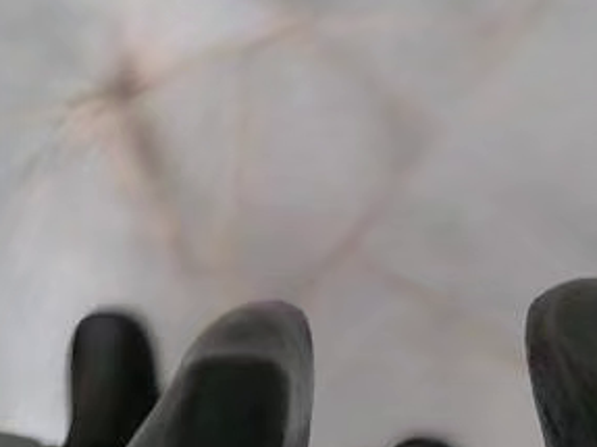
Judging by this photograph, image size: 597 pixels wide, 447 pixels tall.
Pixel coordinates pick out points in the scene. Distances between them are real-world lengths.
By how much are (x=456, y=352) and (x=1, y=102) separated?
431 mm

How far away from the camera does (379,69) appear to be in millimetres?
660

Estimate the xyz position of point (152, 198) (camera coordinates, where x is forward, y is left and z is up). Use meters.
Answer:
(0.693, 0.119, 0.019)

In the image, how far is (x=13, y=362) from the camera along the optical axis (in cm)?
71.2

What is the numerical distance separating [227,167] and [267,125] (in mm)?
45

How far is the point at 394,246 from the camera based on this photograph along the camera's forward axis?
65.0cm

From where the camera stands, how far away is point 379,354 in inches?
25.30

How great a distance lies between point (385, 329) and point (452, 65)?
0.207m

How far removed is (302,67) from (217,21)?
0.260ft

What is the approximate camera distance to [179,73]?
2.273 feet

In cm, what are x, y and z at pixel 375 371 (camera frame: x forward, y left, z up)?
(64.2, -5.8, -11.4)

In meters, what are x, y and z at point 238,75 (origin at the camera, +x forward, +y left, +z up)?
(0.681, 0.048, 0.116)

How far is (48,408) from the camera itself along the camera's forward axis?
70.1 cm

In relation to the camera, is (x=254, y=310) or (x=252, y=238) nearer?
(x=254, y=310)

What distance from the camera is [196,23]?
69.1cm

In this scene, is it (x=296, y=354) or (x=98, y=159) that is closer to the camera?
(x=296, y=354)

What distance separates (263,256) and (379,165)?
11.5cm

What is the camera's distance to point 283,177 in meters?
0.667

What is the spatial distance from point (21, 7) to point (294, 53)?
238 mm

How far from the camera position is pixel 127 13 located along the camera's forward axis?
0.705 meters

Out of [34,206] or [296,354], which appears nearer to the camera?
[296,354]
